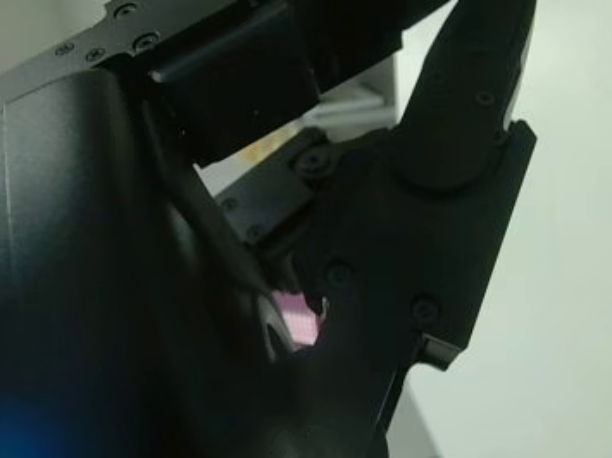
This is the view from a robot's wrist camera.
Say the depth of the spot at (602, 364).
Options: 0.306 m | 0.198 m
0.306 m
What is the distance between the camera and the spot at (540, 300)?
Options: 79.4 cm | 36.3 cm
36.3 cm
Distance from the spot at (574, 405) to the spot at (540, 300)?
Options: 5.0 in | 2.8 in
2.8 in
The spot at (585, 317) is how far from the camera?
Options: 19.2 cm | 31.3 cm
31.3 cm
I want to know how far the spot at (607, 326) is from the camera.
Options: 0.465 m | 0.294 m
0.294 m
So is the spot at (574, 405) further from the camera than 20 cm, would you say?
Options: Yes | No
Yes
